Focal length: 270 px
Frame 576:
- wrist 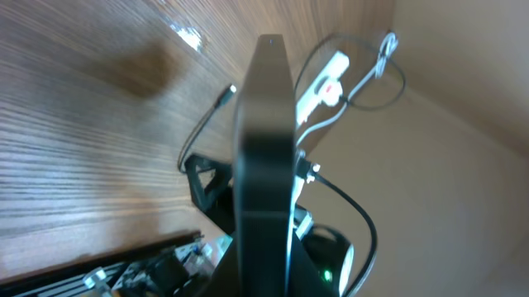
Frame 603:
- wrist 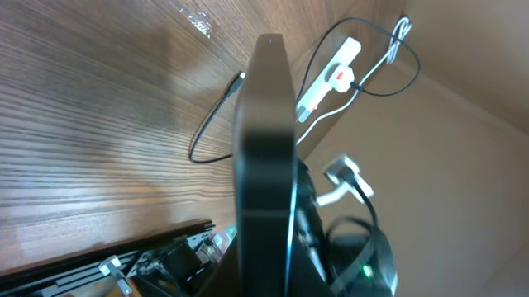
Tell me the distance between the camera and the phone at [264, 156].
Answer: 5.0 centimetres
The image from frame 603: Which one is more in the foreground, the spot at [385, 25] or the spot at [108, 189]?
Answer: the spot at [108, 189]
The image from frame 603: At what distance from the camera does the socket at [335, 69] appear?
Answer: 55.3 centimetres
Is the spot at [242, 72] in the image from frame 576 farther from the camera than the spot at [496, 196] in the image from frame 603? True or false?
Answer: false
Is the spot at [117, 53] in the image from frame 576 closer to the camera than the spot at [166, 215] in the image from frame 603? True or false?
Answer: true
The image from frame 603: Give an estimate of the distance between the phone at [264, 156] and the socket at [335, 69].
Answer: 55.0 centimetres
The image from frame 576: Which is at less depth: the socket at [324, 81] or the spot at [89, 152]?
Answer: the spot at [89, 152]
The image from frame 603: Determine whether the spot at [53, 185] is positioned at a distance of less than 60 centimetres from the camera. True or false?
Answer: true
